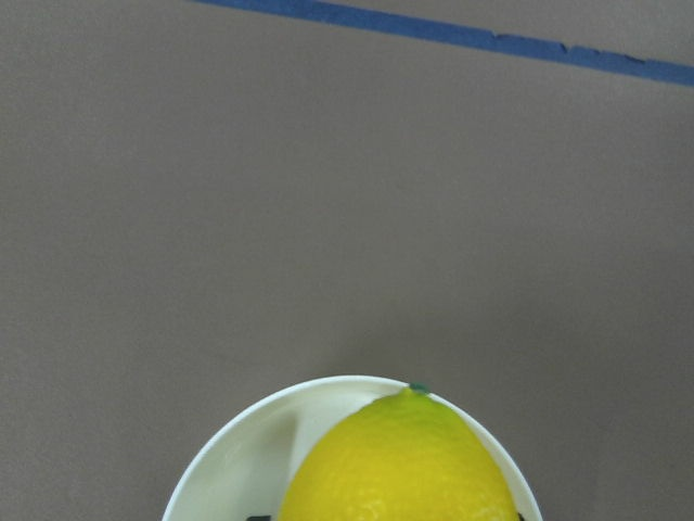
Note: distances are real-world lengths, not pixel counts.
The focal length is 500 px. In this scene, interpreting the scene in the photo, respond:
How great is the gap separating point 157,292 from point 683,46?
9.96 inches

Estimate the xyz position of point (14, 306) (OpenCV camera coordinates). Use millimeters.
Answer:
(-134, 18, 202)

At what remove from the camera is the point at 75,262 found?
20.5 centimetres

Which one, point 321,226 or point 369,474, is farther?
point 321,226

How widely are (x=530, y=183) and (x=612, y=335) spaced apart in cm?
7.1

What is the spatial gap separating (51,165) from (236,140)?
7.7 cm

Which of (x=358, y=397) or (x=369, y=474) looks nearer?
(x=369, y=474)

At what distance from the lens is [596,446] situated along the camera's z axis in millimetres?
201

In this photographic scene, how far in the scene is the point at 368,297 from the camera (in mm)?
206

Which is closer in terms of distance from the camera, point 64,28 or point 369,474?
point 369,474

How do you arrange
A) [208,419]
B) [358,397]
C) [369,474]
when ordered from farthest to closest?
[208,419] → [358,397] → [369,474]

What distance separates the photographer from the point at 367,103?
0.215m

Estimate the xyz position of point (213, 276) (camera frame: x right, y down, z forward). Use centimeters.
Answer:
(-5.5, 0.6, 20.6)

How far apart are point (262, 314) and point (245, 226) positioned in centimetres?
3.7

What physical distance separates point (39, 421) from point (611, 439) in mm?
228

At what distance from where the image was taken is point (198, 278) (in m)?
0.205

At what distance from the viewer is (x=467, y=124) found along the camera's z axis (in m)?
0.216

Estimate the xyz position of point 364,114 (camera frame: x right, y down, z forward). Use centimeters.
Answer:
(0.8, -6.3, 21.5)

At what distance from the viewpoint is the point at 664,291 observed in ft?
0.689

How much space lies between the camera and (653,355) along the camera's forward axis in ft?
0.678

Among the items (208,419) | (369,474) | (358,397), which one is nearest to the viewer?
(369,474)

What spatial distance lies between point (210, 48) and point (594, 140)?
17.0cm

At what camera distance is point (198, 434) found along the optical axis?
199 millimetres
